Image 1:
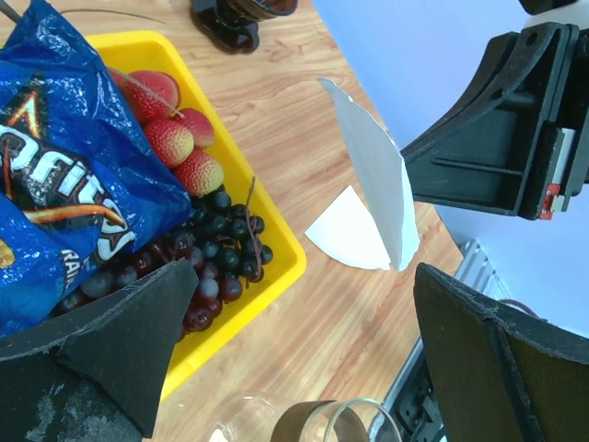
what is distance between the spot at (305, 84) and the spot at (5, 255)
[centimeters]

They're about 46.1 centimetres apart.

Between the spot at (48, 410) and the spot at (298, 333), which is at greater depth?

The spot at (298, 333) is the more distant one.

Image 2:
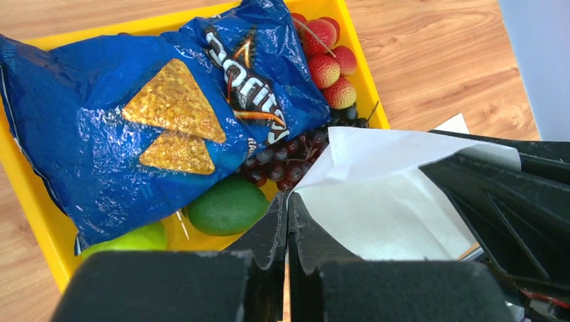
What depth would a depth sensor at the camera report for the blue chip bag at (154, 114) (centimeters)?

21.7 centimetres.

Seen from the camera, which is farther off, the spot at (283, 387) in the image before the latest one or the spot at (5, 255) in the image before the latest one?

The more distant is the spot at (283, 387) in the image before the latest one.

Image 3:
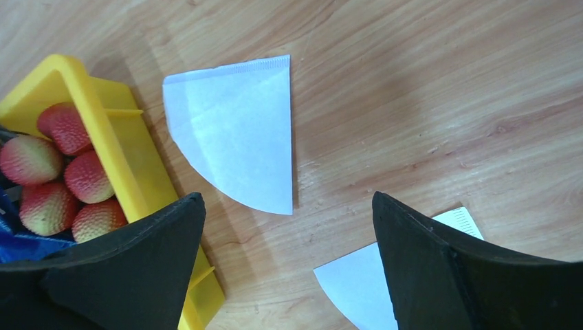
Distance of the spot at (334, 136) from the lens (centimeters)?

Looks like 21.2 centimetres.

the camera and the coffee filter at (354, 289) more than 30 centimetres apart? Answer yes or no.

No.

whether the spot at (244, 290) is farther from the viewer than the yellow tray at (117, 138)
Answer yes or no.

Yes.

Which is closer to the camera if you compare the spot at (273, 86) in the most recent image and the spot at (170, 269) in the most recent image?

the spot at (170, 269) in the most recent image

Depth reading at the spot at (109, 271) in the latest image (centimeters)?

Somewhere near 7.0 centimetres.

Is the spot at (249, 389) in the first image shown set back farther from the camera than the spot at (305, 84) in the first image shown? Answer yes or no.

No.

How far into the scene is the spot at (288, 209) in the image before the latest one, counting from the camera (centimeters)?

About 11.7 centimetres from the camera.

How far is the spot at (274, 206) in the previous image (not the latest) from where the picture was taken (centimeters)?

The spot at (274, 206) in the previous image (not the latest) sits about 12.0 centimetres away.

